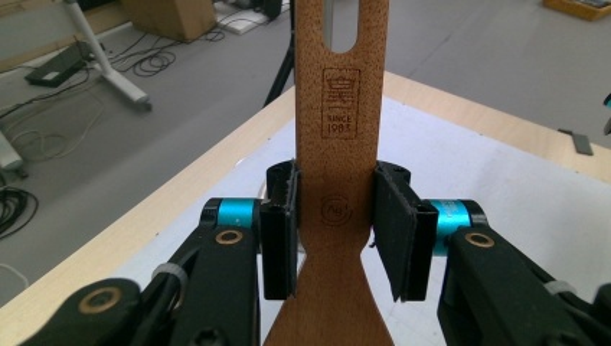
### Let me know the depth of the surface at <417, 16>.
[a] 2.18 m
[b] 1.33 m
[a]

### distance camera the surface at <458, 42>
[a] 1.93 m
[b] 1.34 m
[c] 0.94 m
[a]

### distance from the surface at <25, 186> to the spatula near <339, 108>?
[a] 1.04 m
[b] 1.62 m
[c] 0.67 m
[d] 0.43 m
[b]

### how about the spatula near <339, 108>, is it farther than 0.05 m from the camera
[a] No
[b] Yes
[b]

